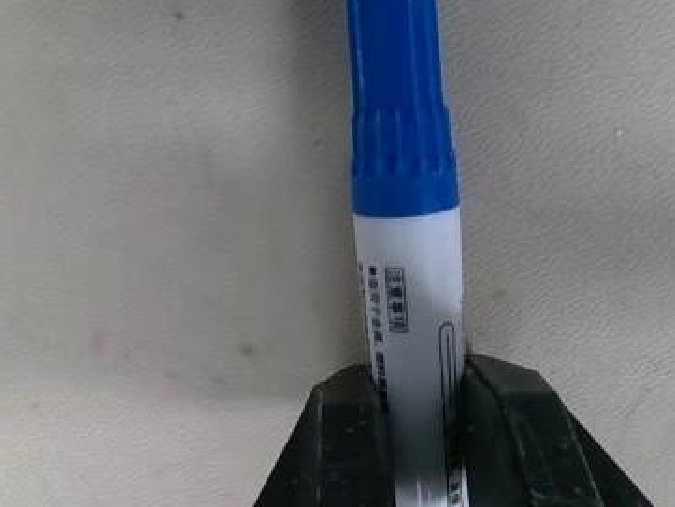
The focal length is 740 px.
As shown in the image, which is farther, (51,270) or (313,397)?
(51,270)

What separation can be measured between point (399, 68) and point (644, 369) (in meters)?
0.06

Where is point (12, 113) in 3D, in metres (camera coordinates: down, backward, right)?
(-0.019, -0.102, -0.045)

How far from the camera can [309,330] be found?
0.352 ft

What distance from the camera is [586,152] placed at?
0.10 m

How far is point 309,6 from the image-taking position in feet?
0.31

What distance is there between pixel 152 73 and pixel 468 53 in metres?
0.04

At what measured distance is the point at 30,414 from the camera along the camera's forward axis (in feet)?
0.38

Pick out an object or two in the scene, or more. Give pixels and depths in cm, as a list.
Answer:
- slim blue-capped whiteboard marker (406,244): 8.7 cm

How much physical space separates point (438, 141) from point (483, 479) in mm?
40

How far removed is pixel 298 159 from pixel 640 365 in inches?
2.27

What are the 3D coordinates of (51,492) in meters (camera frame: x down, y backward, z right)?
(0.040, -0.121, -0.048)

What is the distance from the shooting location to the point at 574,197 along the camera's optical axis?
0.10 meters

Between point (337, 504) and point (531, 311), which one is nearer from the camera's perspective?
point (337, 504)

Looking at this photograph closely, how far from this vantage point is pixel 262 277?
4.15 inches

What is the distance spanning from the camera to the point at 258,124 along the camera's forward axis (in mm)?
100

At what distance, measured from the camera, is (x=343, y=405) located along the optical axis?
0.275ft
